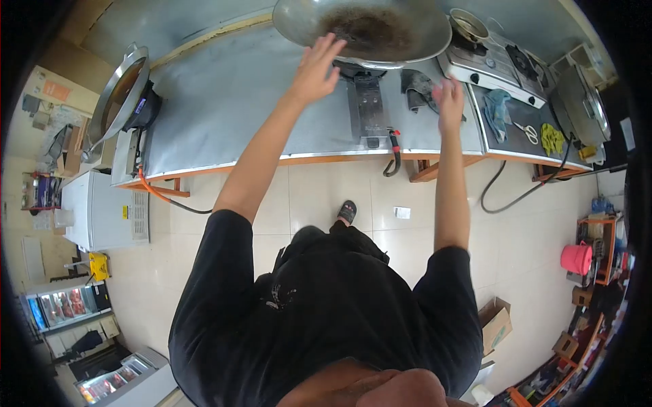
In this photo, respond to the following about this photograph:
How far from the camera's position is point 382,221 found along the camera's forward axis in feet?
4.760

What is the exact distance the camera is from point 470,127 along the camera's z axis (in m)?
0.614

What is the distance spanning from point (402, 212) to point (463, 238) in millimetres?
1113

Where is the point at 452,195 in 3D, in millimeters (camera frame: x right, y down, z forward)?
(269, -13, 372)

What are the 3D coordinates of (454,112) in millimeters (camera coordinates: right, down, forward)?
(298, -200, 368)

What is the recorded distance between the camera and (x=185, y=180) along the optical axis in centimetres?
164.2

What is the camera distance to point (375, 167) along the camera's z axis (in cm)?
143.3

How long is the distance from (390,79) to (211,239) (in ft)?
2.617

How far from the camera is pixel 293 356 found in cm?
18.1

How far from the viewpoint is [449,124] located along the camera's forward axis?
0.377m

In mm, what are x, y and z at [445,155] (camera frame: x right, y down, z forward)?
(270, -102, 393)

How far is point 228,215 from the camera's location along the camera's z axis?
0.997ft

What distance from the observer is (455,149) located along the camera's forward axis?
0.374m

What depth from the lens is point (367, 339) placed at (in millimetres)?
215

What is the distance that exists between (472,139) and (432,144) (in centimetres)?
17.4
